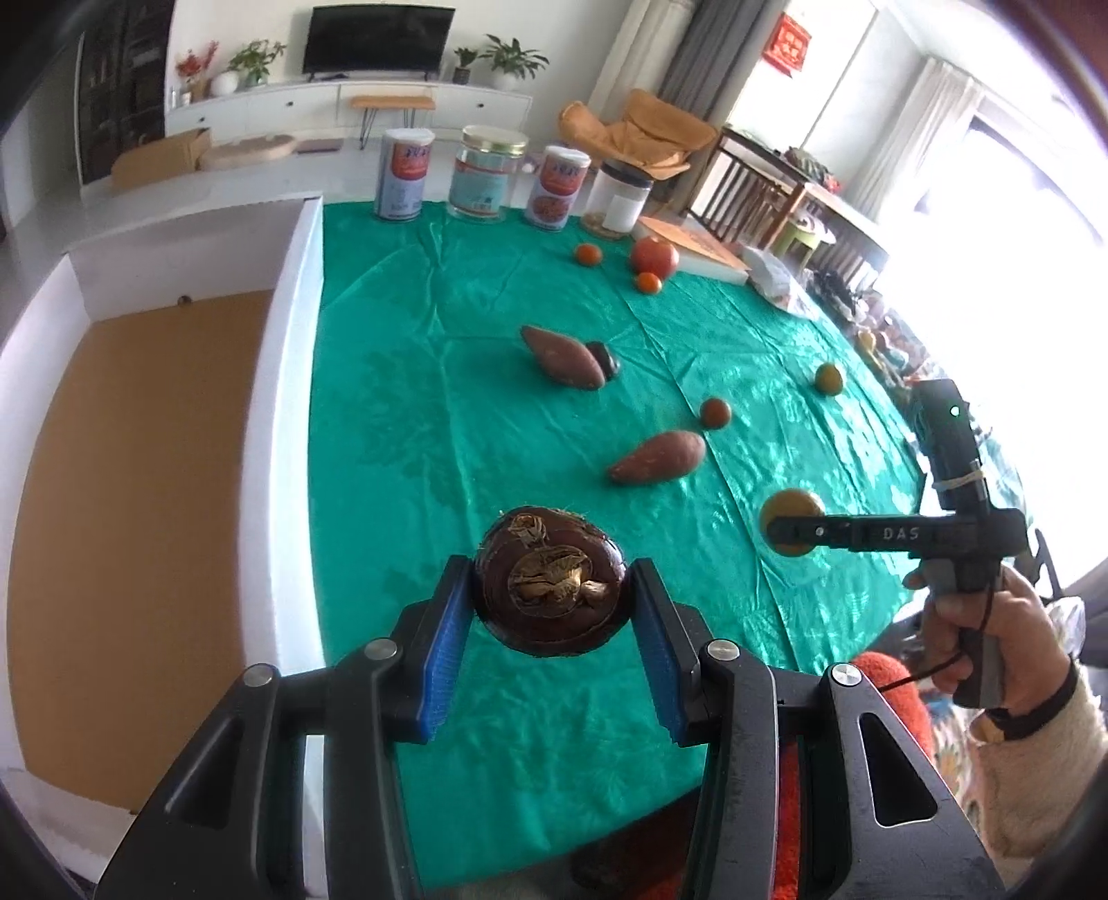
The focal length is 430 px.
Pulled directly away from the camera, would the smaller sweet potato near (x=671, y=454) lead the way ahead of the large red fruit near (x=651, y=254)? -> no
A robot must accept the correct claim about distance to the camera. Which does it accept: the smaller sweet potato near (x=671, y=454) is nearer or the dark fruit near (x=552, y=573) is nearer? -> the dark fruit is nearer
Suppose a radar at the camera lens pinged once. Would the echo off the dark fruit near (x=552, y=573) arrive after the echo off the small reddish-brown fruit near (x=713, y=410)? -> no
